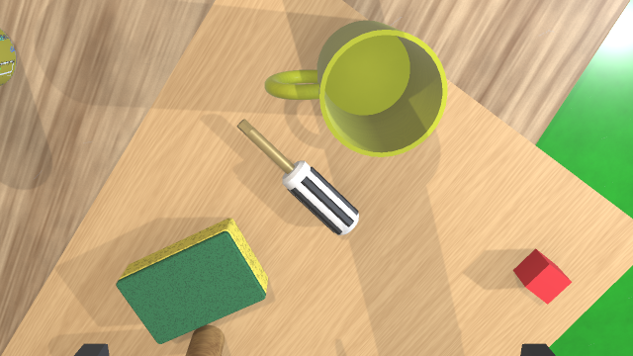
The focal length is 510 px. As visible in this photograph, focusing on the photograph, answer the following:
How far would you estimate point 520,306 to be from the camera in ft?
1.59

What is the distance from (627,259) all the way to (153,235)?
429 mm

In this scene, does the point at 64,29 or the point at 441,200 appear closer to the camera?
the point at 64,29

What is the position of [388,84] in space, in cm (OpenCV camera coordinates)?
(5.7, -7.4, 40.8)

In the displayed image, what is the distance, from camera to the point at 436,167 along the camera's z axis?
1.433 feet

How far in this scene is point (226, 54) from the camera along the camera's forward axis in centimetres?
40.2

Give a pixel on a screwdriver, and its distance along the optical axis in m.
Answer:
(309, 186), 0.411 m

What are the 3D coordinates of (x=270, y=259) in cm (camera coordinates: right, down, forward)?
(-4.2, 7.4, 46.4)

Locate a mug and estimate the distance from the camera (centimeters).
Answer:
(372, 88), 40.9 centimeters

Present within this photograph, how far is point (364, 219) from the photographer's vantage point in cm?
45.2

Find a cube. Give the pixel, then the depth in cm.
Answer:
[541,276], 44.1 cm

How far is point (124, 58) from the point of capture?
40.4 cm

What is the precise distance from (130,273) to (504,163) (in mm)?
332

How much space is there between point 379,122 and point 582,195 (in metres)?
0.20

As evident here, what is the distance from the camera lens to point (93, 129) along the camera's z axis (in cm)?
42.2

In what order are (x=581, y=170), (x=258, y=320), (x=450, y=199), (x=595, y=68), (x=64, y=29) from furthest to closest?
(x=581, y=170), (x=595, y=68), (x=258, y=320), (x=450, y=199), (x=64, y=29)

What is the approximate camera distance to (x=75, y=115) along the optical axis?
418mm

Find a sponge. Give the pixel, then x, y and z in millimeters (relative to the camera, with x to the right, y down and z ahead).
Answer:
(194, 282), at (-103, 88, 433)

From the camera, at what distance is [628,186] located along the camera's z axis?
1222mm

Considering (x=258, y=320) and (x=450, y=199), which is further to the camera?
(x=258, y=320)
